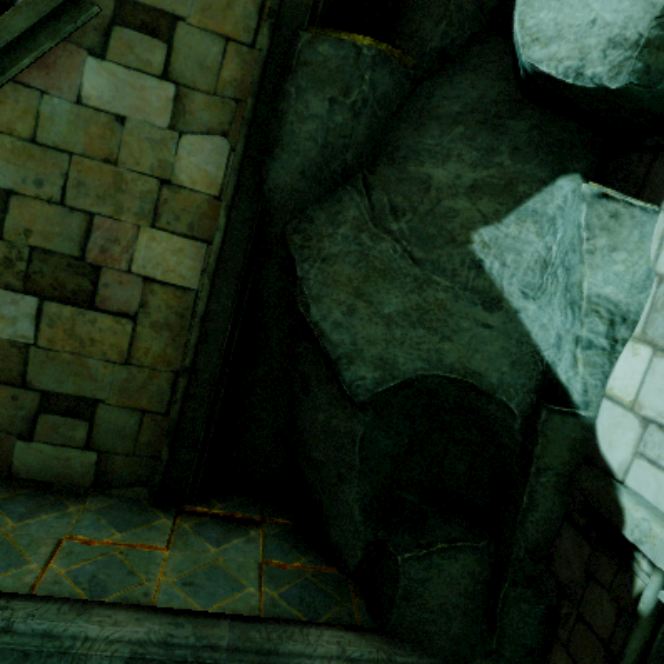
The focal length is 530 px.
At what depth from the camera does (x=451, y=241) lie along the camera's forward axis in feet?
13.4

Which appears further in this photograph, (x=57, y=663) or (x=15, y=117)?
(x=15, y=117)

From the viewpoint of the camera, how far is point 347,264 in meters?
4.24

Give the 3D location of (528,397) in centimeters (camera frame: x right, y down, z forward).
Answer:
(141, 46, 368)

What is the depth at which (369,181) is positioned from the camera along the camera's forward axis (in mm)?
4448

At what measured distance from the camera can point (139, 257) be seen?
474 cm

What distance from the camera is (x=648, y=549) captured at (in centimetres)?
258

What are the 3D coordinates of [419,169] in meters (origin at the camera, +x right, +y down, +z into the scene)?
(0.74, -1.34, 4.30)

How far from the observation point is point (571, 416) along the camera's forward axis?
3.44m

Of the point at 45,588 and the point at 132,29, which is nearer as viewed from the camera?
the point at 45,588

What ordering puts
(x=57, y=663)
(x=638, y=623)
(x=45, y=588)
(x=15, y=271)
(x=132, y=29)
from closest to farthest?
1. (x=638, y=623)
2. (x=57, y=663)
3. (x=45, y=588)
4. (x=132, y=29)
5. (x=15, y=271)

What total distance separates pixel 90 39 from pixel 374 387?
3479 mm

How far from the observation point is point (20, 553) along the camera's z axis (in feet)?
14.0

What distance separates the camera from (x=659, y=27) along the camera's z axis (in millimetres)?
2917

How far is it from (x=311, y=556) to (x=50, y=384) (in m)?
2.78

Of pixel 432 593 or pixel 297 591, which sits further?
pixel 297 591

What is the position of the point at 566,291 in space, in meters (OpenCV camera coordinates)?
(1.72, -0.30, 3.74)

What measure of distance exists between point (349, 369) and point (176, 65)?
2.82 m

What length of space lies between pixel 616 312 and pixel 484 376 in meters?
0.99

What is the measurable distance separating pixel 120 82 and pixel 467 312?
329 cm

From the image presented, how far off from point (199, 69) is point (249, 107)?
493 millimetres

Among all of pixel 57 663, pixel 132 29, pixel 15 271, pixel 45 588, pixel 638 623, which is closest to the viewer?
pixel 638 623

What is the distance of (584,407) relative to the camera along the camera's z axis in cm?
342
